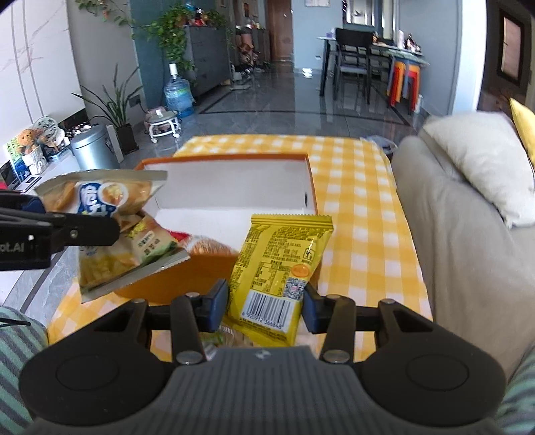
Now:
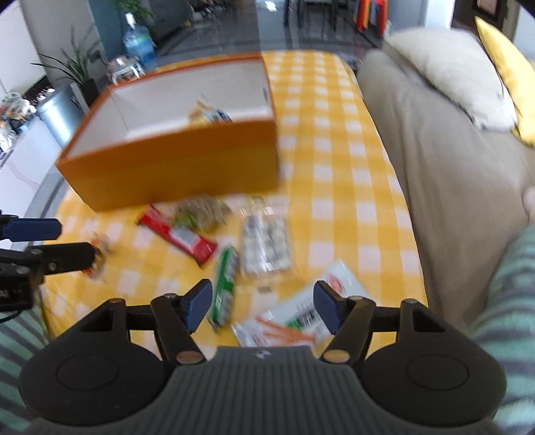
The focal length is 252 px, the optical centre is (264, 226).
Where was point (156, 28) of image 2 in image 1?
[197, 83]
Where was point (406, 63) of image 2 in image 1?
[442, 154]
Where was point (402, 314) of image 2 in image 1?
on the gripper
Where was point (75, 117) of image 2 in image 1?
[106, 161]
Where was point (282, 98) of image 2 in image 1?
[321, 198]
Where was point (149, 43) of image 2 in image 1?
[189, 98]
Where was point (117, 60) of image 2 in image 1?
[156, 111]
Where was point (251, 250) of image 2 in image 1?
hidden
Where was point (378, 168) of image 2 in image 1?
[412, 288]
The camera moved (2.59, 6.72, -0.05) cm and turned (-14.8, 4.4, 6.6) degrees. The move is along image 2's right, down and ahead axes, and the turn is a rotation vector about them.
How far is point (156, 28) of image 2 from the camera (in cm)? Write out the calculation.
Same point in image 1: (197, 83)
Lens distortion: too large to triangulate
Depth ≈ 184.7 cm
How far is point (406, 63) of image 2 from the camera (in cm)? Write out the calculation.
Same point in image 1: (442, 154)
Lens distortion: too large to triangulate
Depth ≈ 55.3 cm
